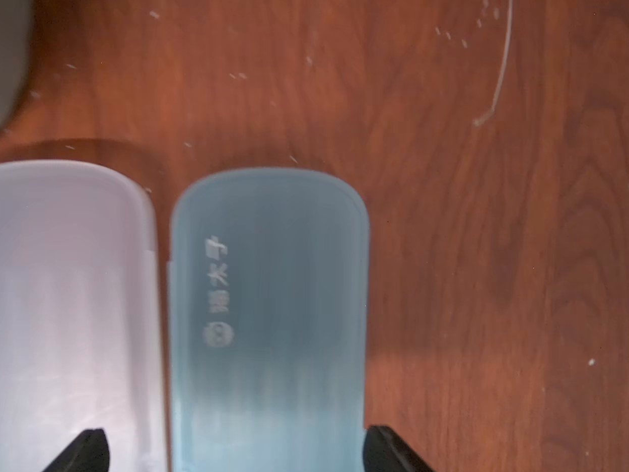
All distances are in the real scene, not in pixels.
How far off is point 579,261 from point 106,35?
22.1cm

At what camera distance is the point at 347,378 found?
15.1 centimetres

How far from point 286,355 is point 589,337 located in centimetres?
13.9

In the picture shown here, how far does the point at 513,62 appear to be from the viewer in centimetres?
17.0

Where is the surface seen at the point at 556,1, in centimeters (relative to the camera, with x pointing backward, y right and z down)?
(-17.4, 9.8, -9.1)

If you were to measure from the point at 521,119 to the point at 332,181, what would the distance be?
88 mm

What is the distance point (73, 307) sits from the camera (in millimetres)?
120

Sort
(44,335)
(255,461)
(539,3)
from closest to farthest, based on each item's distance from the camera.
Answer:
(44,335) → (255,461) → (539,3)

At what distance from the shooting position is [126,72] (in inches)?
4.96

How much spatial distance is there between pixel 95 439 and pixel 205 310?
58mm

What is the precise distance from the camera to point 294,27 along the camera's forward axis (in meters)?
0.145

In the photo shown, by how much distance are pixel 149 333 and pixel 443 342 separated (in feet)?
0.425

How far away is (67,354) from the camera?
119 mm

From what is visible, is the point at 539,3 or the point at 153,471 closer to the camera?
the point at 153,471

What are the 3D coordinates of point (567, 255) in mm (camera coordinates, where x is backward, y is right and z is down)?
(-178, 109, 9)

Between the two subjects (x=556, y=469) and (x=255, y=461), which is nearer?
(x=255, y=461)

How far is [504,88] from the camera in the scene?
170 millimetres

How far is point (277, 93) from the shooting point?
14.4 cm

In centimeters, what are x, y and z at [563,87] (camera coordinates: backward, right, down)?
(-17.7, 10.4, -5.9)

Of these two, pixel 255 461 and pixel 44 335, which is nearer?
pixel 44 335

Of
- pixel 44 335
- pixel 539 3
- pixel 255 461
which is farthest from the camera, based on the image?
pixel 539 3

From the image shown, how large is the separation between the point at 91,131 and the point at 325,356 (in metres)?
0.130

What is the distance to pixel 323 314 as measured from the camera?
0.147 metres
